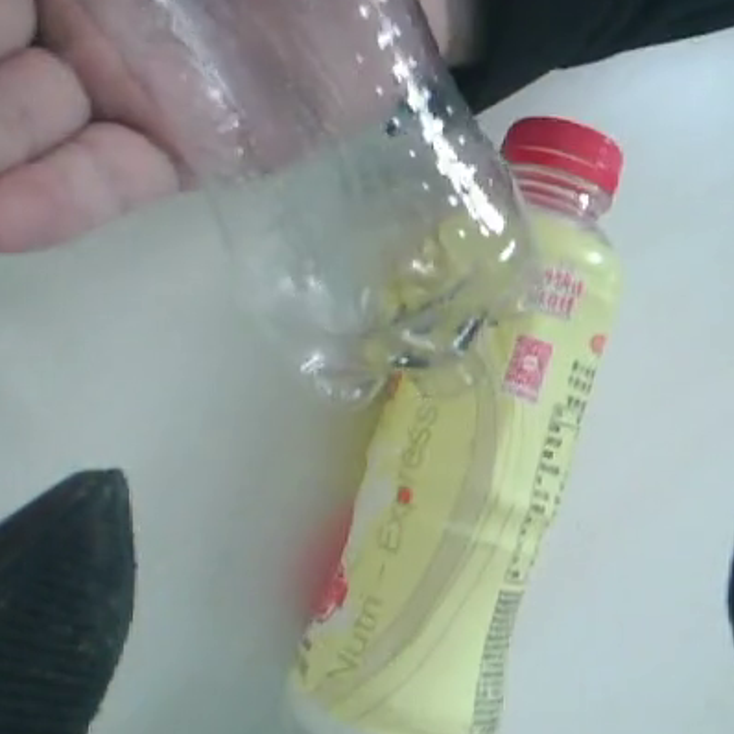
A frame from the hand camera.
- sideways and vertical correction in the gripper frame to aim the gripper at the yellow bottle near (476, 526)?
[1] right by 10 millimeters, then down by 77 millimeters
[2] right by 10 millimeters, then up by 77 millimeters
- [1]
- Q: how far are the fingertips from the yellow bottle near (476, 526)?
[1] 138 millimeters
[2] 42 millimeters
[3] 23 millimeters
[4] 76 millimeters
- [1]
